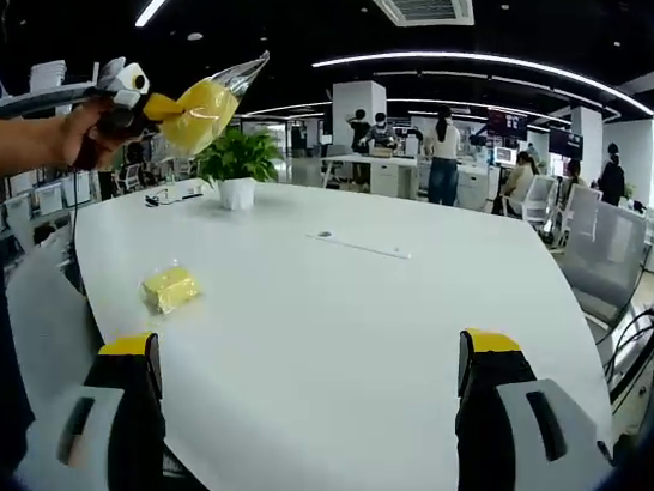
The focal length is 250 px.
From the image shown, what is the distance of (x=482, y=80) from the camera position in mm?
3671

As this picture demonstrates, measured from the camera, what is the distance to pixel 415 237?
73.8cm

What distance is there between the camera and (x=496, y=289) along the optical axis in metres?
0.45

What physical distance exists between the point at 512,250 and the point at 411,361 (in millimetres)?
589

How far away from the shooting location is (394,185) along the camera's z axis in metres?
3.21

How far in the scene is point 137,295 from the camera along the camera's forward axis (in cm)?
39.4

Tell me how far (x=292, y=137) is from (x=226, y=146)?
592.4 cm

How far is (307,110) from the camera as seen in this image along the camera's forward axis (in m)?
5.90

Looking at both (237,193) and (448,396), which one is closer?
(448,396)

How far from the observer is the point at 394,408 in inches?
9.10

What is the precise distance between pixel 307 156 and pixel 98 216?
234.17 inches

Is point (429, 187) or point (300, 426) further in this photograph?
point (429, 187)

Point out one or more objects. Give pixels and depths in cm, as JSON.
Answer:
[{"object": "bagged block", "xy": [200, 98], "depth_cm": 20.3}, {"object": "desk", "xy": [404, 326], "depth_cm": 36.9}, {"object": "flat slim strip", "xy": [361, 247], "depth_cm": 66.1}, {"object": "white pot", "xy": [237, 194], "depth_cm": 92.3}]

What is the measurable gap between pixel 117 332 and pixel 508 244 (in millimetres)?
1029

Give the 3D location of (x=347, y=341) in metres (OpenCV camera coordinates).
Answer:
(0.031, 0.137, 0.341)

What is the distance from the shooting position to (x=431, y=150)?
8.546 feet

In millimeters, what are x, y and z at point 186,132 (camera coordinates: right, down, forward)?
(-136, -109, 200)
